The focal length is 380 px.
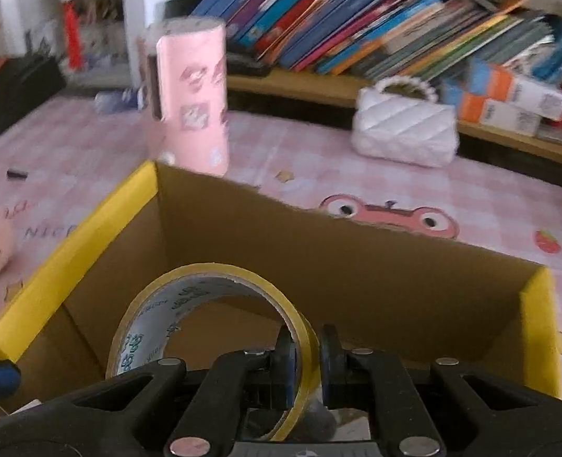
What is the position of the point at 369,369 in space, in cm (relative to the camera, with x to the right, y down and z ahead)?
(2.1, 3.4, 8.7)

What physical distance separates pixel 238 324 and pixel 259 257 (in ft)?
0.222

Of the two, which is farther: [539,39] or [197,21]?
[539,39]

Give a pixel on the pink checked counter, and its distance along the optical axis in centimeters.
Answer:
(475, 202), 39.8 centimeters

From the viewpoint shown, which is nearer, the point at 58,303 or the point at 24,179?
the point at 58,303

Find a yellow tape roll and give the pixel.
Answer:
(193, 312)

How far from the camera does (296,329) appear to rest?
4.59 inches

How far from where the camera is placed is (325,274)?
0.221m

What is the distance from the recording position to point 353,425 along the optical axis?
0.200m

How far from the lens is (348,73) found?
544 millimetres

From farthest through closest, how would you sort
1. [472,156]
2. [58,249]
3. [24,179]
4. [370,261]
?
[472,156] > [24,179] > [370,261] > [58,249]

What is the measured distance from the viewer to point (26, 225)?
0.342 metres

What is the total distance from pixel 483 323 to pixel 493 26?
0.432m

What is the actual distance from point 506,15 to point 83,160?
58.1cm

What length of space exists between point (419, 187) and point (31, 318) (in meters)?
0.386

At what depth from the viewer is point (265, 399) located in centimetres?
9.1

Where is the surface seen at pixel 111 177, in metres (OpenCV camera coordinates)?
(-0.189, -0.057, 0.403)

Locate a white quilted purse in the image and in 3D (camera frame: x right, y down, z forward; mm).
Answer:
[404,127], at (139, -116, 417)

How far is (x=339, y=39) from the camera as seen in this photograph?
503 millimetres

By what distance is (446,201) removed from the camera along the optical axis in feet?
1.297
